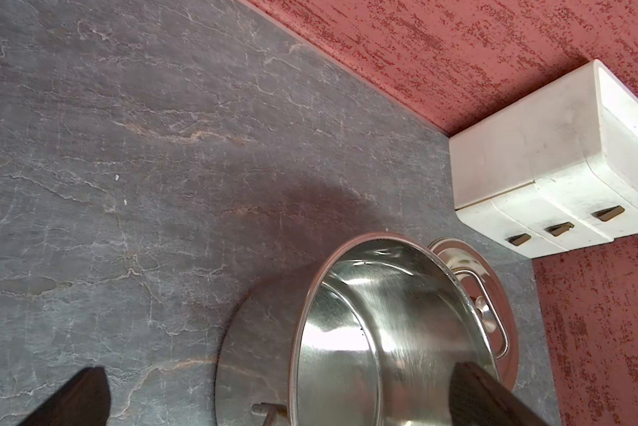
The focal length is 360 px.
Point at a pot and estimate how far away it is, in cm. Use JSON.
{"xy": [344, 343], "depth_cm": 48.4}
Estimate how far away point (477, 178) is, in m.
0.709
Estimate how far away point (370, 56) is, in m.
0.712
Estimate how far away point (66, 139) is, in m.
0.394
